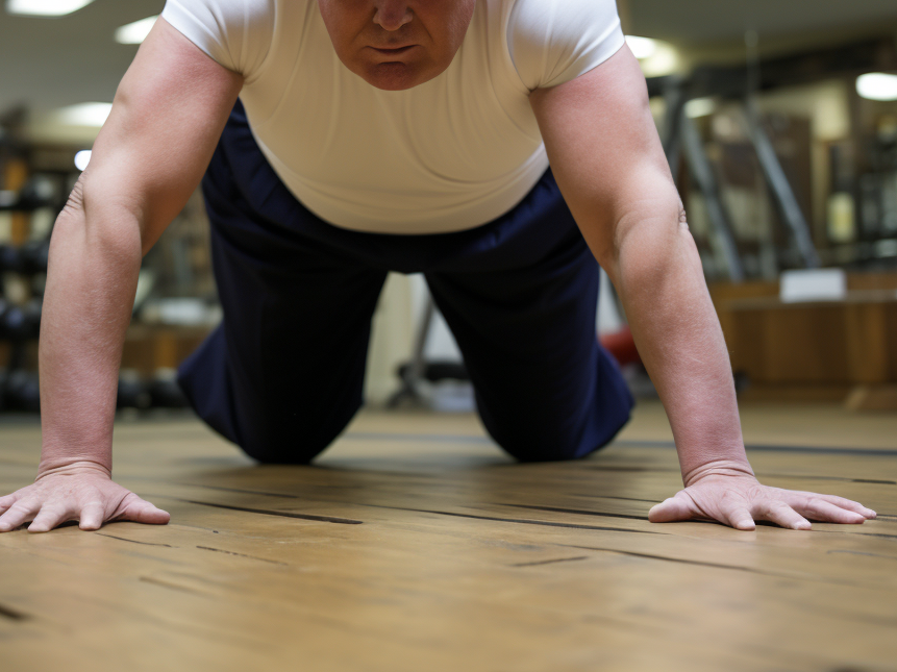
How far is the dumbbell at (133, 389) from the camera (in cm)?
363.5
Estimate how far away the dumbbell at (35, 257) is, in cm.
369.9
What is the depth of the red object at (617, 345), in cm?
369.7
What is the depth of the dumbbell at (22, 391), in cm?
348.2
